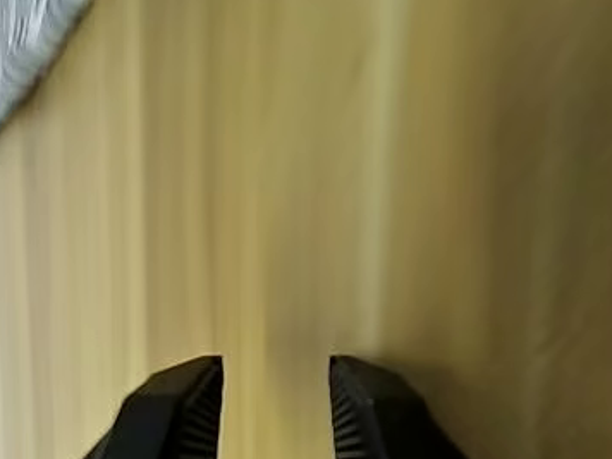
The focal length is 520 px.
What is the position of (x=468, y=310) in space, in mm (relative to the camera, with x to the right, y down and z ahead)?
(26, 13, 85)

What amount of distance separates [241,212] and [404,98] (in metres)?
0.048

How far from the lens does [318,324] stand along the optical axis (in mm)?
107

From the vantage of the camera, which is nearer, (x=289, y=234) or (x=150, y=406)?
(x=150, y=406)

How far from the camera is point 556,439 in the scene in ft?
0.248

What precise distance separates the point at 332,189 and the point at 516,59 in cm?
3.8

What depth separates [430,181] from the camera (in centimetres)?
9.1

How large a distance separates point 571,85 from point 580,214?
17 millimetres

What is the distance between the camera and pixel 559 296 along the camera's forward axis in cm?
7.6

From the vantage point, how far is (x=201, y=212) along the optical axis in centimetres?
13.6

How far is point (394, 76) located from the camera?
0.097 metres

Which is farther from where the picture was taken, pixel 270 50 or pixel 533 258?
pixel 270 50

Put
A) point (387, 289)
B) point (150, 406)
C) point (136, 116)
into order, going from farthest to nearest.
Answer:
1. point (136, 116)
2. point (387, 289)
3. point (150, 406)

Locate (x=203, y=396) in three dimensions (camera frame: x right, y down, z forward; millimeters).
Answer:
(-16, 26, 77)

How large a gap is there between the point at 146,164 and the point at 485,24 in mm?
102

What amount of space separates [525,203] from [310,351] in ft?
0.169

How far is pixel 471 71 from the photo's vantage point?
87mm

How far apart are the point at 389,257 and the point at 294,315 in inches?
1.09

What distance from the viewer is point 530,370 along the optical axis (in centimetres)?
7.8

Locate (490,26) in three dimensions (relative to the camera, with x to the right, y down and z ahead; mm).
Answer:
(27, -29, 85)

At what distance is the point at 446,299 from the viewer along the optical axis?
0.087 m

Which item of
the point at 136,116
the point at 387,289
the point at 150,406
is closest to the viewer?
the point at 150,406

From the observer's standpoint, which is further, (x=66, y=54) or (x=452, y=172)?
(x=66, y=54)
